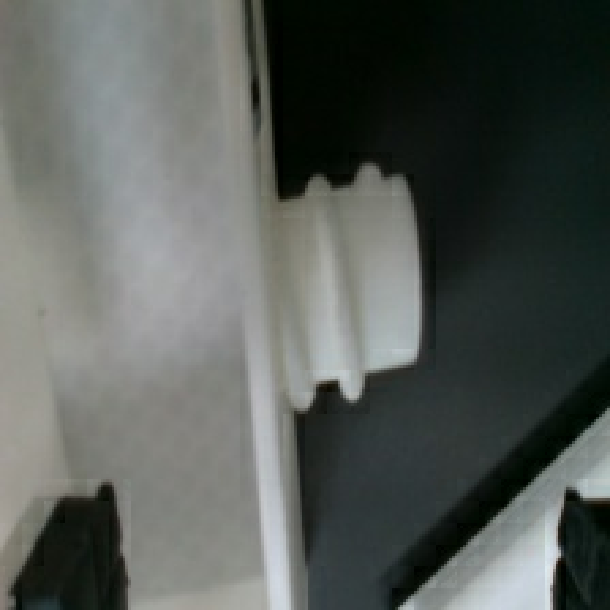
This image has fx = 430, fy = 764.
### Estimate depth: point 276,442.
7.1 centimetres.

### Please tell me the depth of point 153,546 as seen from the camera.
12.5 centimetres.

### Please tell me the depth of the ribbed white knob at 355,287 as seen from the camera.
7.4 centimetres.

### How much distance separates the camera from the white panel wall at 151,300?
11.2 centimetres.

